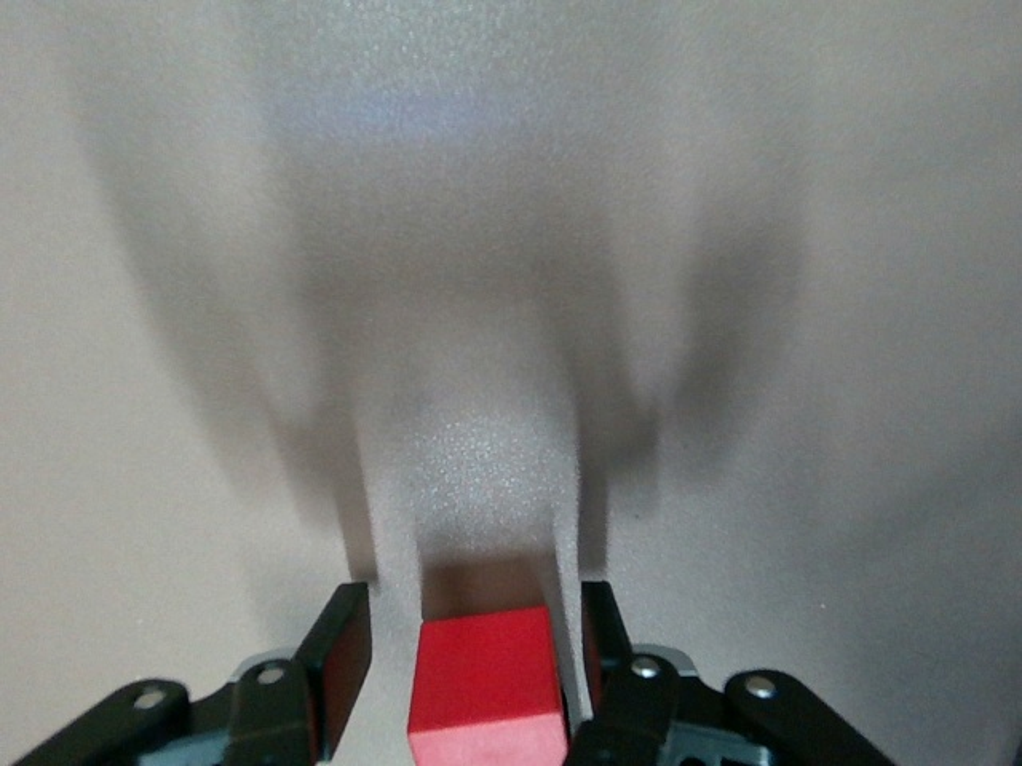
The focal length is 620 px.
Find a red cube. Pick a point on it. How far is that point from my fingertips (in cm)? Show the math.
Where the fingertips would meet: at (473, 610), depth ≈ 16.4 cm
Red cube: at (487, 709), depth ≈ 13.4 cm
Ahead = object depth − fingertip depth = 13.4 − 16.4 = -3.0 cm
Right of the fingertips ≈ 0.5 cm
Down from the fingertips ≈ 1.1 cm
Total distance = √(ahead² + right² + down²) = √((-3.0)² + 0.5² + 1.1²) = 3.2 cm
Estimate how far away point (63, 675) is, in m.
0.174
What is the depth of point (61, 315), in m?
0.136
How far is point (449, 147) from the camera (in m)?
0.125
